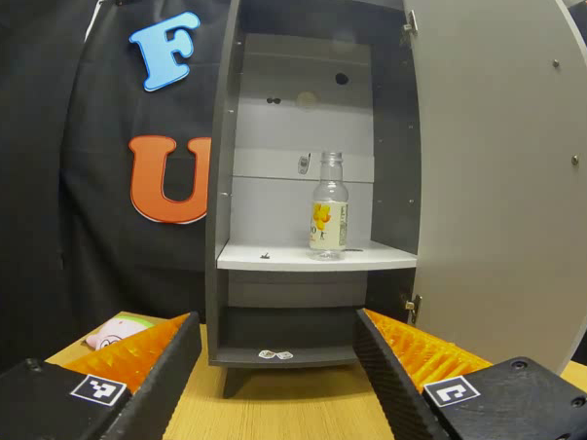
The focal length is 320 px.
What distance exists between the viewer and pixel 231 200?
2.288 ft

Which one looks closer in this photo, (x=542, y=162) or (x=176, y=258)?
(x=542, y=162)

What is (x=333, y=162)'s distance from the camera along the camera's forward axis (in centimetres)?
49.1

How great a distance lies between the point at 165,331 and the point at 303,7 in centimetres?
68.0

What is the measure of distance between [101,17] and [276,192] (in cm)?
104.5

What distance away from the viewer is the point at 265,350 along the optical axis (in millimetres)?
510

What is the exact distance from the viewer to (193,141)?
0.876 m

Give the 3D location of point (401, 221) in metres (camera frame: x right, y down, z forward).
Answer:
(0.210, 0.007, 0.581)

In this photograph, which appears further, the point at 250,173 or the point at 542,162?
the point at 250,173

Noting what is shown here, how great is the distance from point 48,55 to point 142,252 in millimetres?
786

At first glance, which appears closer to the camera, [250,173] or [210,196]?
[210,196]

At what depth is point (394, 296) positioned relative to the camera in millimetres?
572

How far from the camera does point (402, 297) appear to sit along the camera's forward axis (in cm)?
53.1

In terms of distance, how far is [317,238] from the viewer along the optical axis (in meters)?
0.497

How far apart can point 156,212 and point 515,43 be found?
3.117 feet

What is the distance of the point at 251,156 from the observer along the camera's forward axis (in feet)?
2.289

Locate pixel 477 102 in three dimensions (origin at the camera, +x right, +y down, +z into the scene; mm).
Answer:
(245, -165, 330)

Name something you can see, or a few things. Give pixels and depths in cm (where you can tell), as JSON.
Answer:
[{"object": "white shelf", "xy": [315, 257]}, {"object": "door", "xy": [513, 147], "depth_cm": 27.8}, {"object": "bottle", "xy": [328, 206], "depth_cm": 48.6}, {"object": "cabinet", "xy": [225, 147]}]
